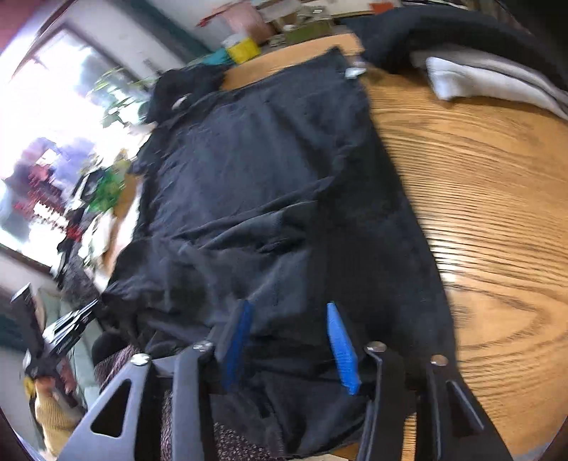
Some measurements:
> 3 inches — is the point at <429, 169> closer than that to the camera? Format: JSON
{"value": false}
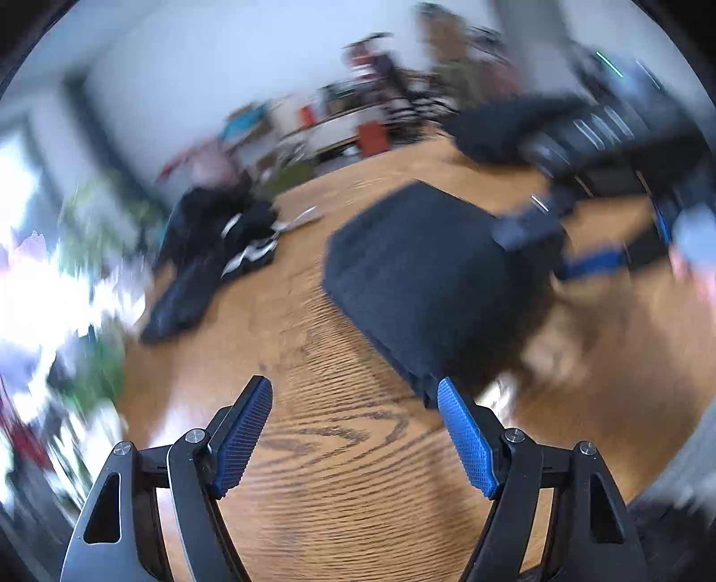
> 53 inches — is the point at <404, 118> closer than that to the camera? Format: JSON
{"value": false}
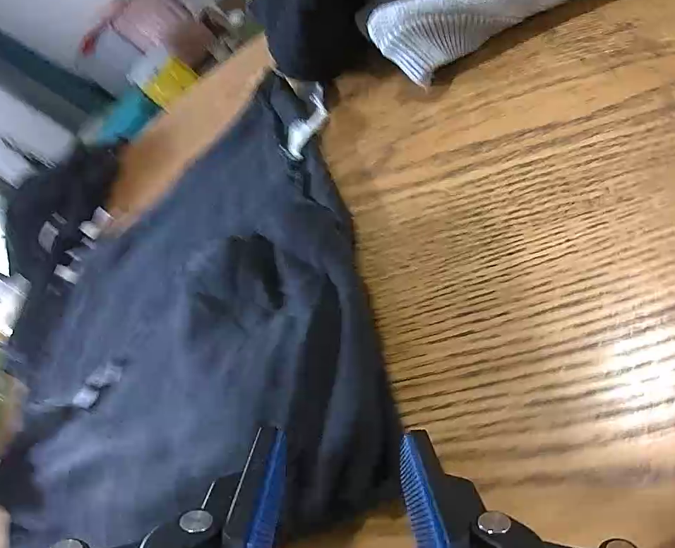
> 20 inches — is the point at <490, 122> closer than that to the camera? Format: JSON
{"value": true}
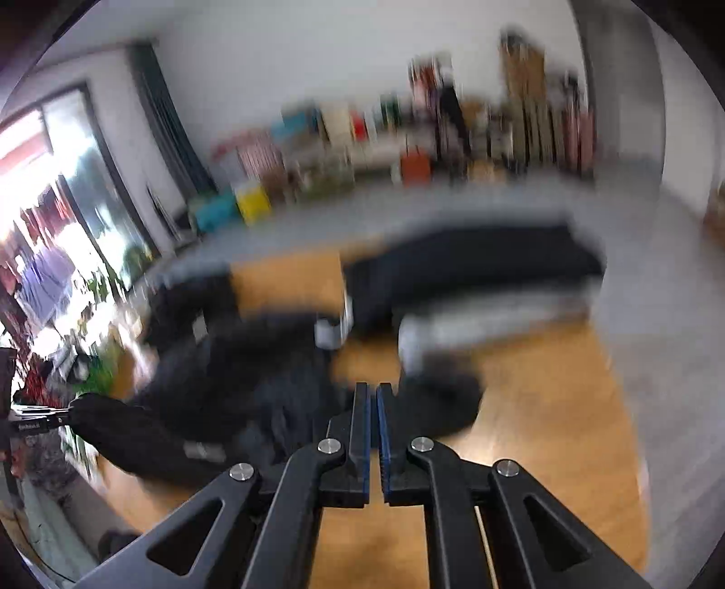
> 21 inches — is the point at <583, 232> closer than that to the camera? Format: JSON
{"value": false}
